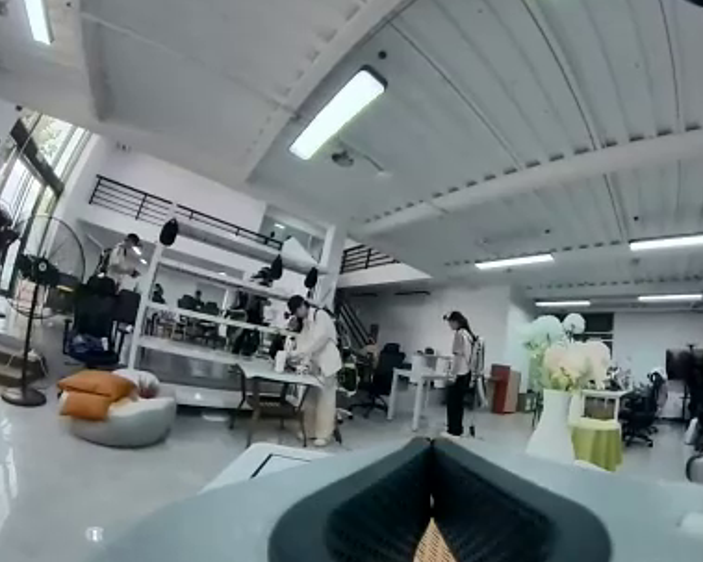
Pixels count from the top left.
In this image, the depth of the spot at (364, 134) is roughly 2.6 m.
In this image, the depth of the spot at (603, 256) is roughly 3.0 m.
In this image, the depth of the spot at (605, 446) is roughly 1.1 m.
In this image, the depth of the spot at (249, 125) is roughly 2.8 m.
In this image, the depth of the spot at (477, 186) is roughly 2.8 m.
